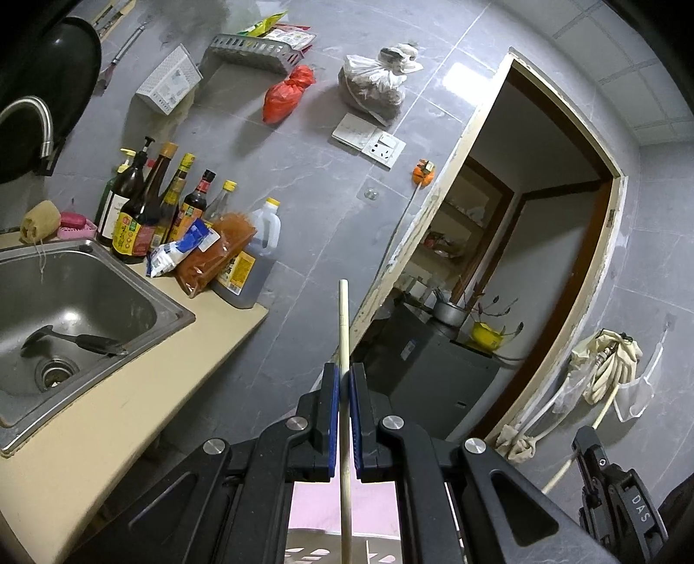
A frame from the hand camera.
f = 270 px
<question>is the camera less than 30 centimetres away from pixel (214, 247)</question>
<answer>No</answer>
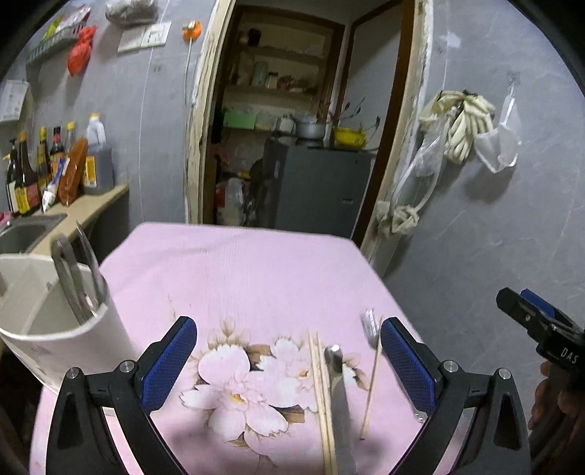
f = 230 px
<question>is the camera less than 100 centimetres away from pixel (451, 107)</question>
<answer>Yes</answer>
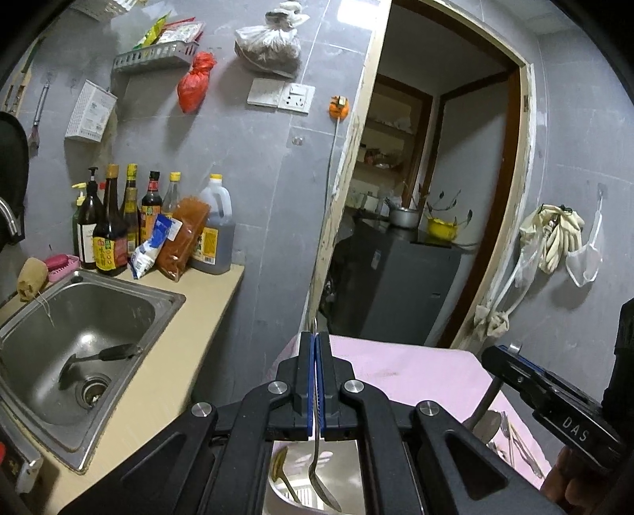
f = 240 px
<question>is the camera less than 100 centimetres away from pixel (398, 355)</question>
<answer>Yes</answer>
